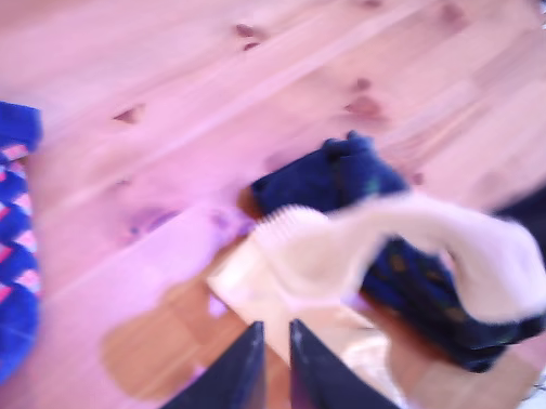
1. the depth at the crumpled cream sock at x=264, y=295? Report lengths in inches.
15.1 inches
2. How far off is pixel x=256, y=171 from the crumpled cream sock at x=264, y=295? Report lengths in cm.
11.0 centimetres
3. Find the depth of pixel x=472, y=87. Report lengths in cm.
56.3 centimetres
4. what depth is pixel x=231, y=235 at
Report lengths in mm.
399 millimetres
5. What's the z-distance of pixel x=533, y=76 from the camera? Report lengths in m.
0.608 metres
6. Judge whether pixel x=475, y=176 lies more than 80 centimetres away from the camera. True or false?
false
